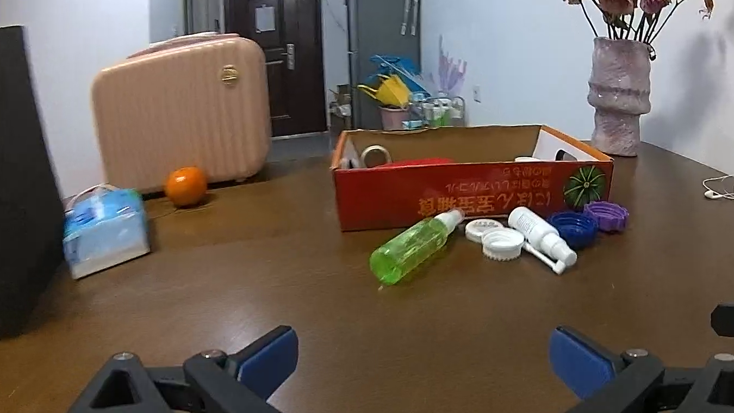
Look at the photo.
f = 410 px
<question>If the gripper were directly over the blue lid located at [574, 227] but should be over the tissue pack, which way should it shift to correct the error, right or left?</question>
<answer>Left</answer>
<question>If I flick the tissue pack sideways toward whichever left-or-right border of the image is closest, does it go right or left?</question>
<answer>Left</answer>
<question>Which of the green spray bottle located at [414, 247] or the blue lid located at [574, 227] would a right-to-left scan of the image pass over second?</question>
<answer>The green spray bottle</answer>
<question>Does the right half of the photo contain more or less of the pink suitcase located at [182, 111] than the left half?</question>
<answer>Less</answer>
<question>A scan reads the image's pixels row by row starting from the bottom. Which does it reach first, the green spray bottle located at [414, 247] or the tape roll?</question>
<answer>The green spray bottle</answer>
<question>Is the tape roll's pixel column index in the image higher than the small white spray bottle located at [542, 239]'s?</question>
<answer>No</answer>
